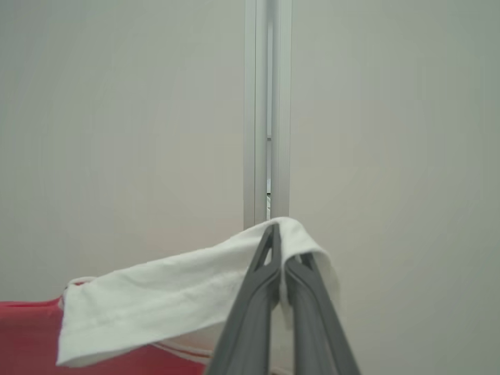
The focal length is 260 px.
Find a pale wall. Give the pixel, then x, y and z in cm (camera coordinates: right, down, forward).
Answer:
(441,156), at (28.7, -4.6, 35.4)

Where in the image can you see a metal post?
(267, 105)

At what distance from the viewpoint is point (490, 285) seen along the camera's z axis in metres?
0.328

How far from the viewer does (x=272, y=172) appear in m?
0.422

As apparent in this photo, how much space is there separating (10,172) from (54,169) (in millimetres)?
110

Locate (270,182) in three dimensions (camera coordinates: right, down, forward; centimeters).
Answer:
(3.4, -0.8, 42.4)

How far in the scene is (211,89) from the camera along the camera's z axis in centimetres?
42.9

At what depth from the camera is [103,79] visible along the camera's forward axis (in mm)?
475

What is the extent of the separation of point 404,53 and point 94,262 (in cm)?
64.0

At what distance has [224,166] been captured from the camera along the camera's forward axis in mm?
438

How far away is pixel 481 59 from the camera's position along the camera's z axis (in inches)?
13.04

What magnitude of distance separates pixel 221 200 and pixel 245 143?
103 millimetres

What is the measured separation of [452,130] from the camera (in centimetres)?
34.9

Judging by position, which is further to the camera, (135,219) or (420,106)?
(135,219)

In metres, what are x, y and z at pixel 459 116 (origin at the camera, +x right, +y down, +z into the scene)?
(0.308, -0.104, 0.343)

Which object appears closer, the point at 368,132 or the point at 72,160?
the point at 368,132

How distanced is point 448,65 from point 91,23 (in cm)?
59.5

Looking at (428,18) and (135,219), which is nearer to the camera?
(428,18)

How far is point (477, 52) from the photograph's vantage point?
13.07 inches
